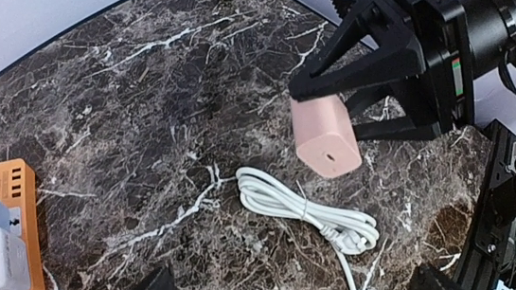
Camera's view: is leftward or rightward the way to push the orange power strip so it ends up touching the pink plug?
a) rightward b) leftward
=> a
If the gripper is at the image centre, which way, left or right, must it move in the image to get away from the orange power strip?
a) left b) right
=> b
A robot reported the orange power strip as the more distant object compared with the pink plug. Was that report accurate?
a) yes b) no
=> a
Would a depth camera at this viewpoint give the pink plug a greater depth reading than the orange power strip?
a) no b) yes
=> a
